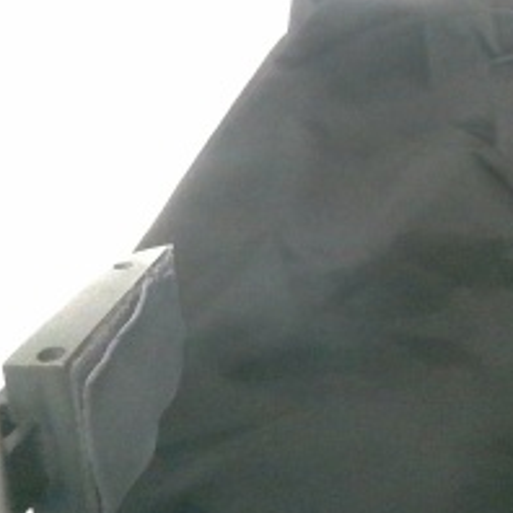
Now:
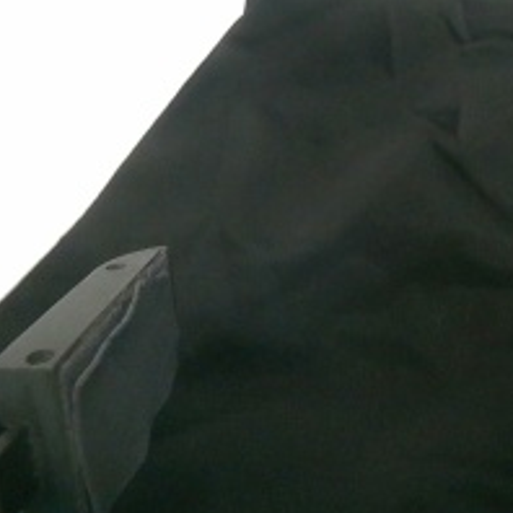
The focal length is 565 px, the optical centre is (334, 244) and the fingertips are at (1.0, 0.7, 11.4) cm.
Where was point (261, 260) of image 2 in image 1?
[318, 268]
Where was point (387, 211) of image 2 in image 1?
[432, 218]
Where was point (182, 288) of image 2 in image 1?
[242, 296]
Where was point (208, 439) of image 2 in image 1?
[269, 436]
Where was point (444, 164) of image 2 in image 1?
[484, 173]
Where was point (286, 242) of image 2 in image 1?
[339, 250]
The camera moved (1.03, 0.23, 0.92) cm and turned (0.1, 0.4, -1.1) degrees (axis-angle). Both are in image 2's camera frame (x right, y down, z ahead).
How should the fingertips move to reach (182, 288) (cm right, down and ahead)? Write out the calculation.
Match in image 1: (242, 296)
Lens distortion: small
Without the rotation = (242, 296) rotated by (-0.1, -0.4, 1.1) degrees = (237, 295)
Parallax in x = 237 − 182 = 55 px
Pixels from centre = 237 − 334 = -97 px
Depth = (focal length × move right − pixels from centre × move ahead) / parallax = (565 × 1.03 − (-97) × 0.92) / 55 = (581.95 − (-89.24)) / 55 = 671.19 / 55 = 12.2 cm
Right of the camera = (x − centre x) × depth / focal length = (182 − 334) × 12.2 / 565 = -3.3 cm
Down from the camera = (y − centre y) × depth / focal length = (288 − 244) × 12.2 / 565 = 1.0 cm
Offset = (right, down, depth) − fingertips = (-3.3, 1.0, 12.2) − (1.0, 0.7, 11.4) = (-4.3, 0.3, 0.8) cm
Between the fingers? maybe
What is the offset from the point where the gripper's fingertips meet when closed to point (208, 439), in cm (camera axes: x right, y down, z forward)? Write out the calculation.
Match in image 1: (269, 436)
Lens distortion: small
Without the rotation = (269, 436) rotated by (-0.1, -0.4, 1.1) degrees = (261, 436)
Parallax in x = 261 − 208 = 53 px
Pixels from centre = 261 − 334 = -73 px
Depth = (focal length × move right − pixels from centre × move ahead) / parallax = (565 × 1.03 − (-73) × 0.92) / 53 = (581.95 − (-67.16)) / 53 = 649.11 / 53 = 12.2 cm
Right of the camera = (x − centre x) × depth / focal length = (208 − 334) × 12.2 / 565 = -2.7 cm
Down from the camera = (y − centre y) × depth / focal length = (439 − 244) × 12.2 / 565 = 4.2 cm
Offset = (right, down, depth) − fingertips = (-2.7, 4.2, 12.2) − (1.0, 0.7, 11.4) = (-3.7, 3.5, 0.8) cm
Between the fingers? no
